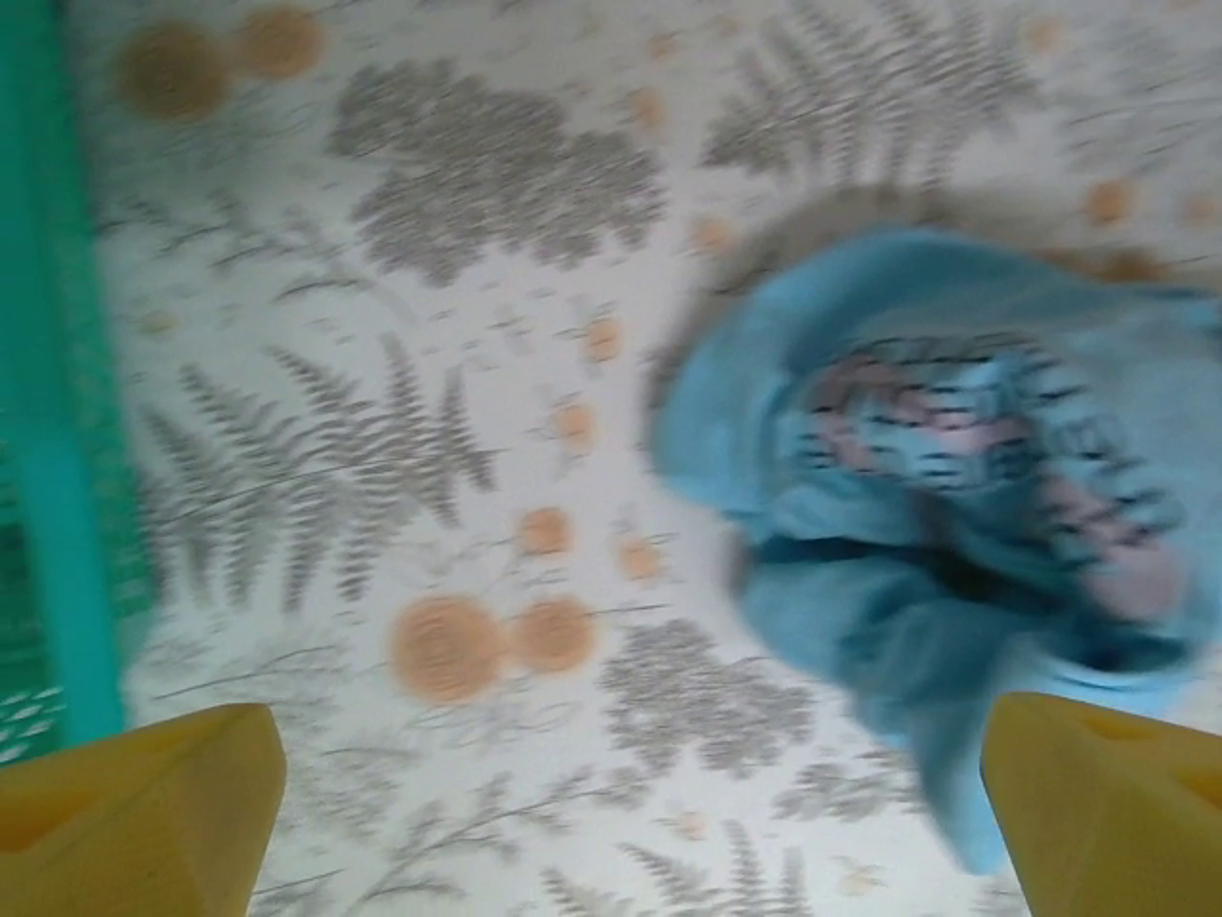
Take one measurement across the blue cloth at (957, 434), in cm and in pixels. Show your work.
True size ≈ 17.4 cm
Edge pixels: (804, 263), (1181, 685)
Size in the image = √((1181 − 804)² + (685 − 263)²) = 566 px
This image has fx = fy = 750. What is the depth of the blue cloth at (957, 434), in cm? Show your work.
Distance from the camera = focal length × true size / size in the image = 750 × 17.4 / 566 = 23.1 cm
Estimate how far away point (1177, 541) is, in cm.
18.3
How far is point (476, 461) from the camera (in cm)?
28.4
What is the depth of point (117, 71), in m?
0.273
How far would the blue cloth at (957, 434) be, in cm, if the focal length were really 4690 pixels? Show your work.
Distance from the camera = focal length × true size / size in the image = 4690 × 17.4 / 566 = 144.2 cm
